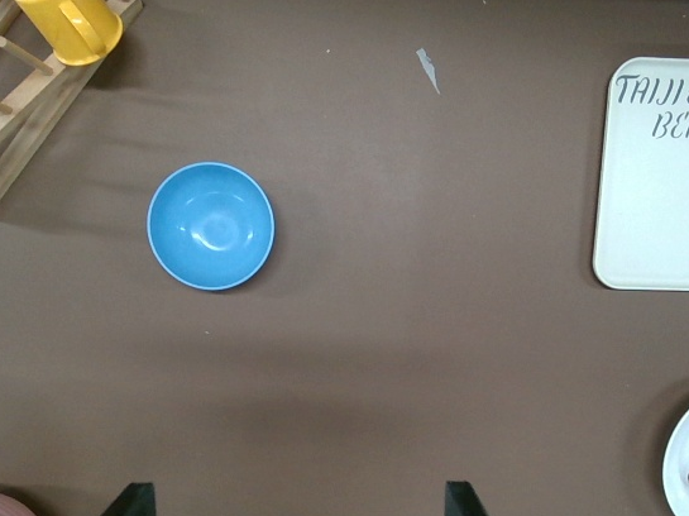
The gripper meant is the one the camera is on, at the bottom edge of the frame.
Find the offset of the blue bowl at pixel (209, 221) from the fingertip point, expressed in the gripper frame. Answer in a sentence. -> Head 13.0 centimeters to the left, 12.3 centimeters up and 40.2 centimeters forward.
